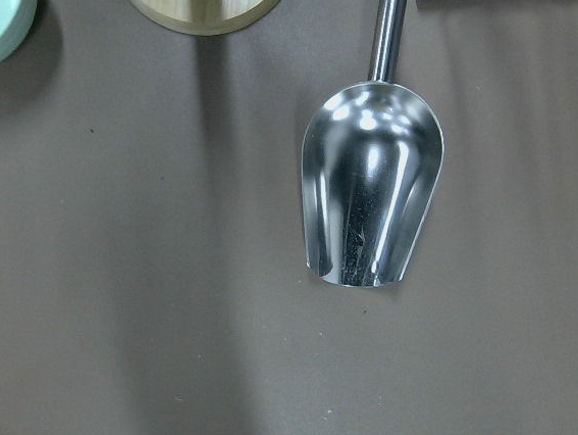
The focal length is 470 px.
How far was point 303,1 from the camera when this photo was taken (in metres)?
0.369

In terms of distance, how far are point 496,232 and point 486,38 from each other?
151 mm

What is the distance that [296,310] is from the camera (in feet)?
1.185

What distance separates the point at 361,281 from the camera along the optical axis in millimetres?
350

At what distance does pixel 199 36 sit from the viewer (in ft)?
1.206

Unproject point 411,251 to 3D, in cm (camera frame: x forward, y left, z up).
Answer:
(34.5, -8.9, -2.5)

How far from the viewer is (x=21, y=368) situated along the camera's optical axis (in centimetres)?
35.9

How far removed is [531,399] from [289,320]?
196 millimetres

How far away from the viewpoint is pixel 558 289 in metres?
0.363

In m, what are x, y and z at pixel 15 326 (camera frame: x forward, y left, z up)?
(0.360, 0.209, -0.083)

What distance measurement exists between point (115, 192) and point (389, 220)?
0.208 metres

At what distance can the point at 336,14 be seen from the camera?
36.9 centimetres

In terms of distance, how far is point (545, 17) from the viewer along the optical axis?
0.369m

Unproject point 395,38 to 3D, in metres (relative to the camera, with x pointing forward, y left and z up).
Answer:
(0.336, -0.075, 0.127)

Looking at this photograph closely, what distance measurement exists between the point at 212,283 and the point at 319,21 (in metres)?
0.219

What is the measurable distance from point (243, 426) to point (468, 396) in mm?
174

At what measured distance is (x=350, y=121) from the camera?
33.0cm

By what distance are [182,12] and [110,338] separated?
0.832 ft
